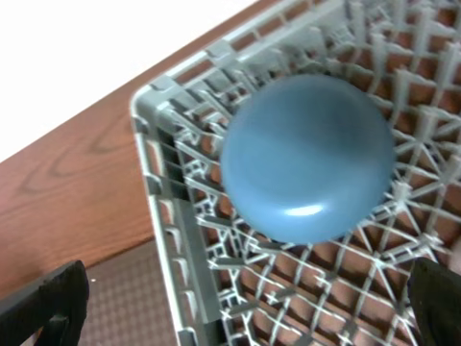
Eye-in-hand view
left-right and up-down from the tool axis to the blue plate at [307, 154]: 0.055 meters right, then 0.043 meters down
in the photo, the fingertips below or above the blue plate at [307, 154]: below
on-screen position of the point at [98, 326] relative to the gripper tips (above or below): below
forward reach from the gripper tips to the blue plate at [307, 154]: 0.219 meters
